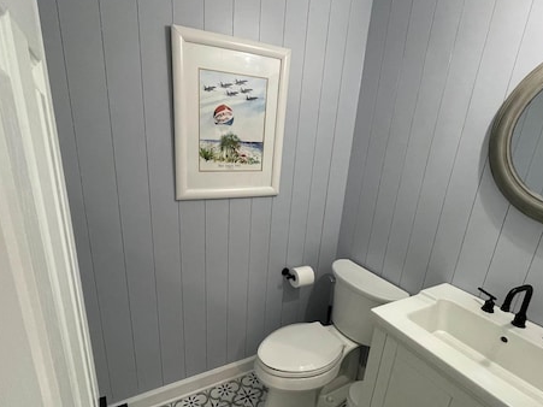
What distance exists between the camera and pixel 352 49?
164 centimetres

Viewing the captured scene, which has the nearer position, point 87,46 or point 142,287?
point 87,46

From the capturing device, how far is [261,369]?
1344 millimetres

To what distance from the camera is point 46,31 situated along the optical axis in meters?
1.05

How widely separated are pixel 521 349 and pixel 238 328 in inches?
50.2

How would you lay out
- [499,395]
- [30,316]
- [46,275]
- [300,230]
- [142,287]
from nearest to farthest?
[30,316]
[46,275]
[499,395]
[142,287]
[300,230]

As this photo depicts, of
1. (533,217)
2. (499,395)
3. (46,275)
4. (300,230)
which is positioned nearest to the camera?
(46,275)

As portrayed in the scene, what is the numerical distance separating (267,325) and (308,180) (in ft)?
2.94

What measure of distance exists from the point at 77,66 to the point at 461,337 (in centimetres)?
174

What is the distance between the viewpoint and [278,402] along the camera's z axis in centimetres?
141

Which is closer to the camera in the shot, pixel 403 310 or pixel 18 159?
pixel 18 159

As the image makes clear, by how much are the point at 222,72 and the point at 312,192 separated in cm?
76

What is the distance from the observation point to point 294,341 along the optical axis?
1.49 m

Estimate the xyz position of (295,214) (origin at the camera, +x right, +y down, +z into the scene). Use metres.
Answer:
(0.13, 0.07, 1.72)

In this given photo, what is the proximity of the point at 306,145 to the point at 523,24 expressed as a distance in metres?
0.91

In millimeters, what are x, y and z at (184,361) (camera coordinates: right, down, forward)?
(-466, 858, 1598)

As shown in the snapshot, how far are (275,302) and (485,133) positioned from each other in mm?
1305

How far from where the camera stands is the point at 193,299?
60.5 inches

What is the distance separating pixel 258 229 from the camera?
5.31ft

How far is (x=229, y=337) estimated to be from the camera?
1703 mm

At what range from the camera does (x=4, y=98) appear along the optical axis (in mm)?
286

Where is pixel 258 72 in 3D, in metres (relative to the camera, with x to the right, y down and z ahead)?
(-0.06, -0.56, 1.41)

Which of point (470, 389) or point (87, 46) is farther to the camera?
point (87, 46)
